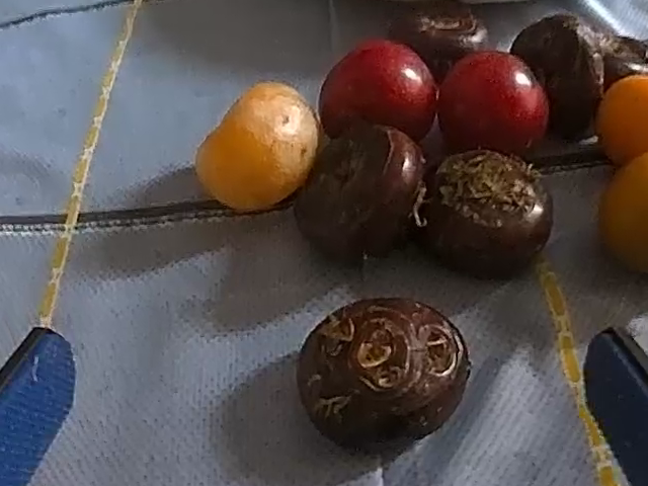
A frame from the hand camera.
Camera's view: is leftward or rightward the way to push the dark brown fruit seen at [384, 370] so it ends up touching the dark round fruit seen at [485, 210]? rightward
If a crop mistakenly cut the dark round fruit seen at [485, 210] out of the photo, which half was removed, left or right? right
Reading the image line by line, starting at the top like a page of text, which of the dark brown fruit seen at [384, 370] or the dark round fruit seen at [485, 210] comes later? the dark brown fruit
